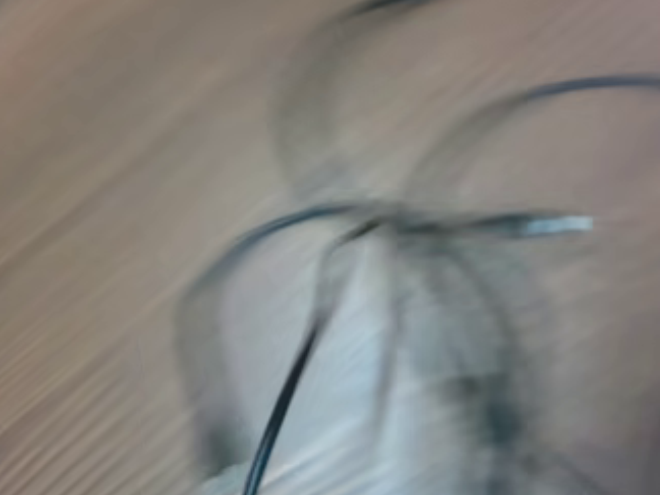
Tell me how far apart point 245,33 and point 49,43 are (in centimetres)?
14.3

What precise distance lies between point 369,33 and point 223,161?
0.371 ft

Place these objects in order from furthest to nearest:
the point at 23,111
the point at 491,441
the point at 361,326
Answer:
the point at 23,111, the point at 361,326, the point at 491,441

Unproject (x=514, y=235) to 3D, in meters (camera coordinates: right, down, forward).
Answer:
(0.095, -0.006, 0.358)

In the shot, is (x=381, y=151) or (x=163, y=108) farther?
(x=163, y=108)

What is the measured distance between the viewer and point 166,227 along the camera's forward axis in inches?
15.81

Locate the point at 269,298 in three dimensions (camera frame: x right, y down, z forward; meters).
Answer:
(-0.035, 0.030, 0.380)

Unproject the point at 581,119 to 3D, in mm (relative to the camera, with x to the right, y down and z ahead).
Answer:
(129, -66, 361)

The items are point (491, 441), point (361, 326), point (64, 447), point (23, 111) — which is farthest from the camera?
point (23, 111)

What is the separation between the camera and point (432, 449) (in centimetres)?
34.7

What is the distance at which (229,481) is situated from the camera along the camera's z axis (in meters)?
0.37

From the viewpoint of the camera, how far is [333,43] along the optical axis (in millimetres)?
399

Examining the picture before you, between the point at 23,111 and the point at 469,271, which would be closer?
the point at 469,271

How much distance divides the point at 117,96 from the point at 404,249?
21.2cm

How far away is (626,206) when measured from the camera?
0.35 m

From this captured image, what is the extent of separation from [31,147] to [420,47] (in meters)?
0.26

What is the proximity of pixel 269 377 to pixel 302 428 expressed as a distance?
34 mm

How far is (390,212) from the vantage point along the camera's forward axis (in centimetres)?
37.4

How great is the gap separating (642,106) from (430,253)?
0.13 meters

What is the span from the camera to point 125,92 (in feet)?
1.39

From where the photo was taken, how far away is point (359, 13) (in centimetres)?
39.9

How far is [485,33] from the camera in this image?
0.38 m

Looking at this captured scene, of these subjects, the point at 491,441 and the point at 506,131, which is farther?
the point at 506,131
